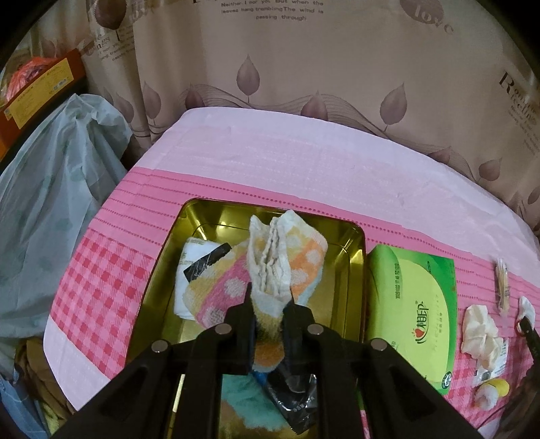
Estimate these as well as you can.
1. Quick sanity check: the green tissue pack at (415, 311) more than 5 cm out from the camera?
yep
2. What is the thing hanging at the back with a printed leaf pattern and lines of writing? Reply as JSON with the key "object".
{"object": "curtain"}
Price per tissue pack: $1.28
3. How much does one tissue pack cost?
$1.28 per pack
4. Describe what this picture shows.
A black gripper reaches into an open gold box of crumpled, colourful items on a table, with a green pack and some small wrapped items to the right.
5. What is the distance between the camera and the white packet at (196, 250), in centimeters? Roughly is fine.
18 cm
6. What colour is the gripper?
The gripper is black.
